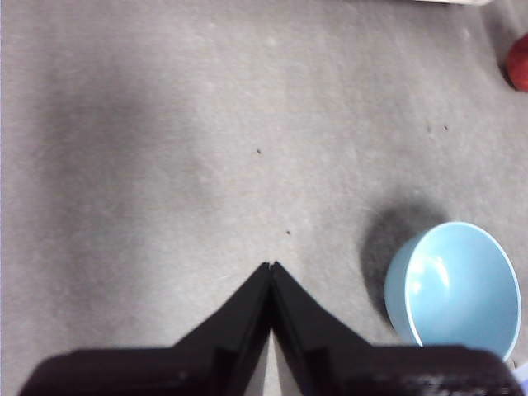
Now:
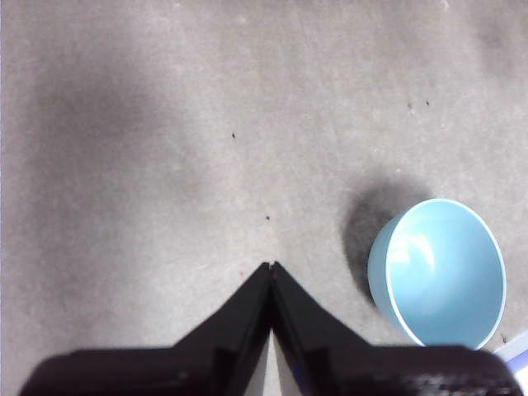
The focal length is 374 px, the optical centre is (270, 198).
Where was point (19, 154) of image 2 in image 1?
[56, 160]
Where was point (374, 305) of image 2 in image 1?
[389, 324]
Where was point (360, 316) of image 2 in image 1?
[376, 334]
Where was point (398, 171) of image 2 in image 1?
[416, 192]
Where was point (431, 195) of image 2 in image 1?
[447, 218]
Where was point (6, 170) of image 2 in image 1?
[43, 175]
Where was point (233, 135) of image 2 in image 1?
[259, 151]
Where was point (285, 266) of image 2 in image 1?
[304, 280]
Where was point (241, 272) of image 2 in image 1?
hidden
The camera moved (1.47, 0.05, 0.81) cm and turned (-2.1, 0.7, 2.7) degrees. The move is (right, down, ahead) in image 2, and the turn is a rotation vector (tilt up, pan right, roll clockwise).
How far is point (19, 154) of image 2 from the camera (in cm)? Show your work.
Match in image 1: (56, 160)
Lens distortion: small
With the camera's turn undone = (56, 160) rotated by (2.1, -0.7, -2.7) degrees = (47, 156)
Parallax in x = 47 − 19 = 28 px
Pixels from centre = 47 − 270 = -223 px
Depth = (focal length × move right − pixels from centre × move ahead) ÷ parallax = (374 × 1.47 − (-223) × 0.81) ÷ 28 = (549.78 − (-180.63)) ÷ 28 = 730.41 ÷ 28 = 26.1 cm
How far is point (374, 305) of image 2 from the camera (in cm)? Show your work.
Match in image 1: (389, 324)
Lens distortion: small
With the camera's turn undone = (389, 324) rotated by (2.1, -0.7, -2.7) degrees = (388, 303)
Parallax in x = 388 − 374 = 14 px
Pixels from centre = 388 − 270 = 118 px
Depth = (focal length × move right − pixels from centre × move ahead) ÷ parallax = (374 × 1.47 − 118 × 0.81) ÷ 14 = (549.78 − 95.58) ÷ 14 = 454.2 ÷ 14 = 32.4 cm
